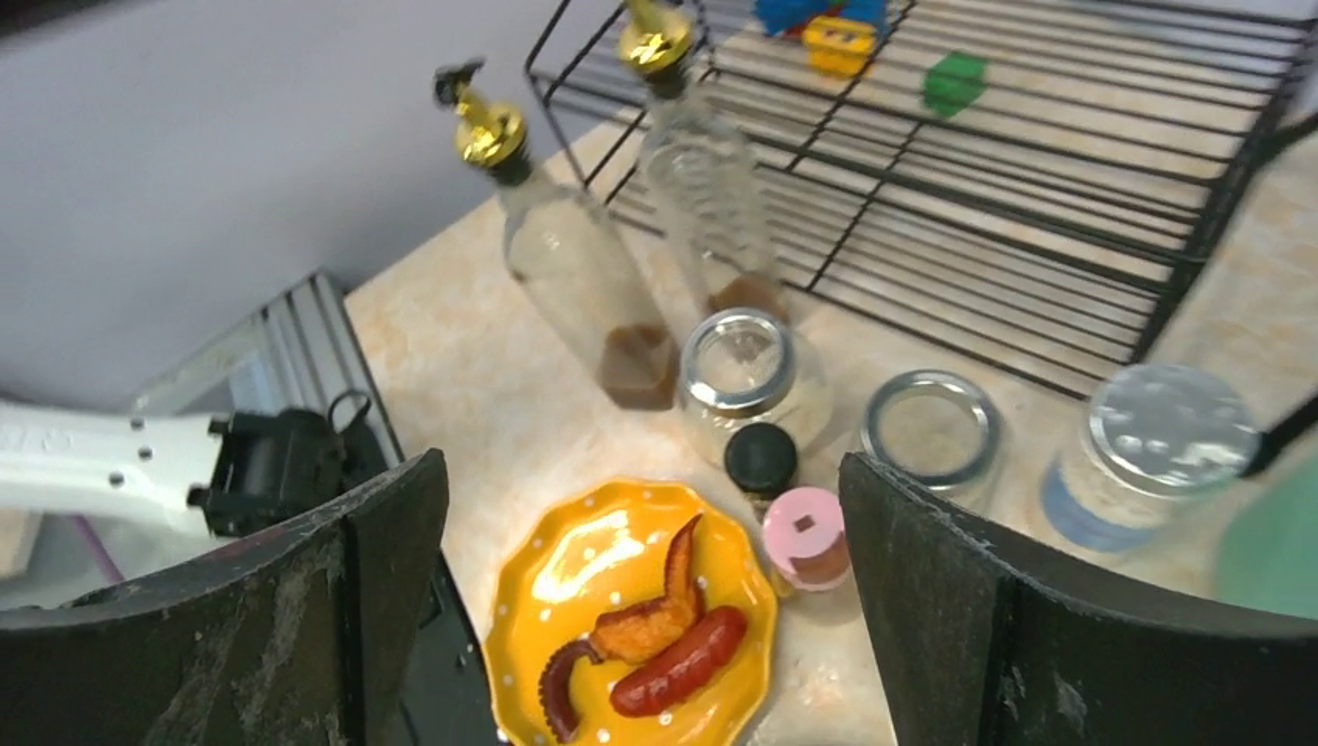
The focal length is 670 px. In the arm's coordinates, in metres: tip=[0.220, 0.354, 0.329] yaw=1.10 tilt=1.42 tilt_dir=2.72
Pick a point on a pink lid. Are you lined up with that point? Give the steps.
Pink lid: at (802, 519)
Spot straight below the gripper: (783, 671)
Gap right in the image ≈ 0.026 m
Gap up in the image ≈ 0.057 m
Image right, in the arm's axes = (cos(yaw), sin(yaw)) = (cos(1.10), sin(1.10)) = (0.454, 0.891)
Image up, in the arm's axes = (-sin(yaw), cos(yaw)) = (-0.891, 0.454)
Move = gap right × image right + gap up × image up = 0.026 × (0.454, 0.891) + 0.057 × (-0.891, 0.454) = (-0.039, 0.049) m
Goal = tip + move = (0.220, 0.354) + (-0.039, 0.049) = (0.181, 0.403) m
Distance to move = √((-0.039)² + 0.049²) = 0.063 m
Lined up (within 0.02 m)? 0.063 ≥ 0.02, so no
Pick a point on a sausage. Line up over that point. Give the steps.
Sausage: at (661, 684)
Spot straight below the gripper: (783, 671)
Gap right in the image ≈ -0.068 m
Gap up in the image ≈ -0.009 m
Image right, in the arm's axes = (cos(yaw), sin(yaw)) = (cos(1.10), sin(1.10)) = (0.454, 0.891)
Image up, in the arm's axes = (-sin(yaw), cos(yaw)) = (-0.891, 0.454)
Move = gap right × image right + gap up × image up = -0.068 × (0.454, 0.891) + (-0.009) × (-0.891, 0.454) = (-0.023, -0.065) m
Goal = tip + move = (0.220, 0.354) + (-0.023, -0.065) = (0.197, 0.289) m
Distance to move = √((-0.023)² + (-0.065)²) = 0.069 m
Lined up before moving (within 0.02 m)? 0.069 ≥ 0.02, so no
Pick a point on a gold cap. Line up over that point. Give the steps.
Gold cap: at (491, 128)
Spot straight below the gripper: (783, 671)
Gap right in the image ≈ -0.086 m
Gap up in the image ≈ 0.195 m
Image right, in the arm's axes = (cos(yaw), sin(yaw)) = (cos(1.10), sin(1.10)) = (0.454, 0.891)
Image up, in the arm's axes = (-sin(yaw), cos(yaw)) = (-0.891, 0.454)
Move = gap right × image right + gap up × image up = -0.086 × (0.454, 0.891) + 0.195 × (-0.891, 0.454) = (-0.213, 0.012) m
Goal = tip + move = (0.220, 0.354) + (-0.213, 0.012) = (0.007, 0.366) m
Distance to move = √((-0.213)² + 0.012²) = 0.213 m
Lined up before moving (within 0.02 m)? 0.213 ≥ 0.02, so no
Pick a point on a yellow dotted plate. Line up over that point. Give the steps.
Yellow dotted plate: at (583, 568)
Spot straight below the gripper: (783, 671)
Gap right in the image ≈ -0.130 m
Gap up in the image ≈ 0.071 m
Image right, in the arm's axes = (cos(yaw), sin(yaw)) = (cos(1.10), sin(1.10)) = (0.454, 0.891)
Image up, in the arm's axes = (-sin(yaw), cos(yaw)) = (-0.891, 0.454)
Move = gap right × image right + gap up × image up = -0.130 × (0.454, 0.891) + 0.071 × (-0.891, 0.454) = (-0.122, -0.084) m
Goal = tip + move = (0.220, 0.354) + (-0.122, -0.084) = (0.098, 0.270) m
Distance to move = √((-0.122)² + (-0.084)²) = 0.148 m
Lined up before moving (within 0.02 m)? 0.148 ≥ 0.02, so no
